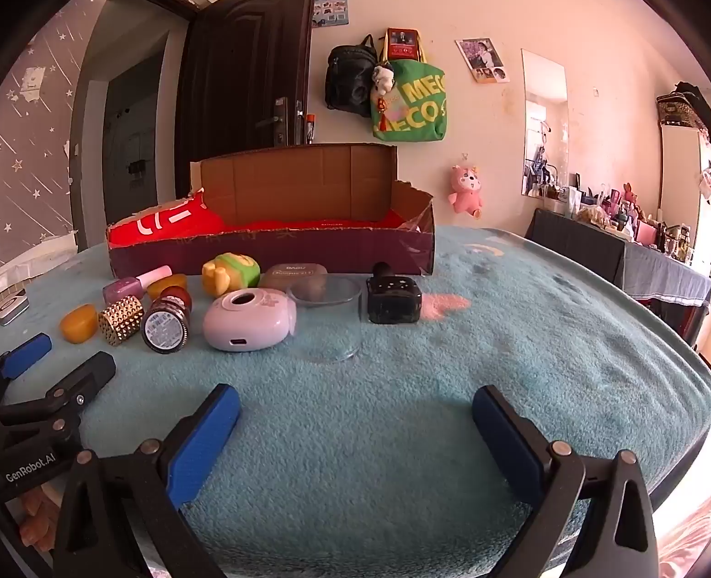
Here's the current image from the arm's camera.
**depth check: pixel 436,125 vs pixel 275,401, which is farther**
pixel 436,125

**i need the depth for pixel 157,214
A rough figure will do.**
32 cm

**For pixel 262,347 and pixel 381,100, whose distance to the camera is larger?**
pixel 381,100

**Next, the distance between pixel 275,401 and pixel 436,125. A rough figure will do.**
122 cm

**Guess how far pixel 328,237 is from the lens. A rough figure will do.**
23 cm

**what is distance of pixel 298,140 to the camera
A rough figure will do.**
92 cm

